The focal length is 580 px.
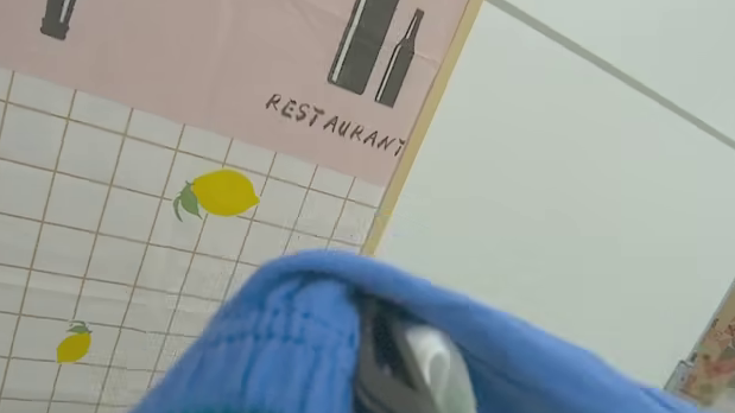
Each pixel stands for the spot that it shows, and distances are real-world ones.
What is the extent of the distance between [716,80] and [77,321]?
3.816 feet

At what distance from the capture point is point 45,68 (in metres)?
0.471

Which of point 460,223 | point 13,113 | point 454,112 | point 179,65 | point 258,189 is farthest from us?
point 460,223

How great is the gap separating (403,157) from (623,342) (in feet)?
3.000

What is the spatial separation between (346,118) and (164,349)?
32.1cm

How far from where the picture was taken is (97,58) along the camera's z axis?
19.23 inches

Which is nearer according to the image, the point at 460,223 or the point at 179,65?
the point at 179,65

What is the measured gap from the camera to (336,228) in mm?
665

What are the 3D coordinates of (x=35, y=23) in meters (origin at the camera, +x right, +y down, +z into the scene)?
(-0.269, -0.150, 0.457)

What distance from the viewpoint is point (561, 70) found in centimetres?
94.9

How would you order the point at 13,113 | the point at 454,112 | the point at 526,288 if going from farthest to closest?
1. the point at 526,288
2. the point at 454,112
3. the point at 13,113

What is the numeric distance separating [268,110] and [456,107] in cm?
37.6

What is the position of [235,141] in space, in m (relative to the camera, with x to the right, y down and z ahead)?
(-0.132, -0.065, 0.573)

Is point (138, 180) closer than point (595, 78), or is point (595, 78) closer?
point (138, 180)

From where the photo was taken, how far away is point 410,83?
64.7 cm

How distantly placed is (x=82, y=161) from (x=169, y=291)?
16.2 cm

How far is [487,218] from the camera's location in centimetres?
99.0

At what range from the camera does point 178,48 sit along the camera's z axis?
1.702 feet

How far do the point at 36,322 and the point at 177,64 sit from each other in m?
0.287

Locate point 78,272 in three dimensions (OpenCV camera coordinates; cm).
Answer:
(-28.3, 6.3, 53.9)

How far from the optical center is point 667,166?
1.165m

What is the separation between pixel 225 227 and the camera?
0.598 metres

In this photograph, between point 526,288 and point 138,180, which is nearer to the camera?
point 138,180
